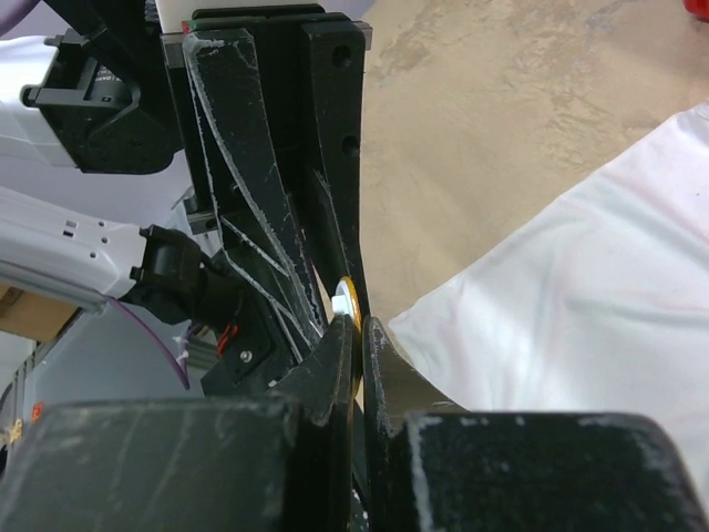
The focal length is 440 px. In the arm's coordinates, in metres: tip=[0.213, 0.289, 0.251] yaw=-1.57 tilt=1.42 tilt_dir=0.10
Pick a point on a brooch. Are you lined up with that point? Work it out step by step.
Brooch: at (348, 297)
Spot straight below the gripper: (534, 426)
Gap right in the picture ~ -0.006 m
Gap up in the picture ~ 0.012 m
Picture right, in the arm's axes = (cos(yaw), sin(yaw)) = (cos(-1.57), sin(-1.57)) = (0.001, -1.000)
Picture up, in the arm's axes = (-sin(yaw), cos(yaw)) = (1.000, 0.001)
Move = gap right * picture right + gap up * picture up = -0.006 * (0.001, -1.000) + 0.012 * (1.000, 0.001) = (0.012, 0.006) m
New position = tip + move = (0.213, 0.289) + (0.012, 0.006) = (0.225, 0.295) m
Distance to move = sqrt(0.012**2 + 0.006**2) = 0.013 m
Lined up (within 0.02 m)? 0.013 < 0.02, so yes
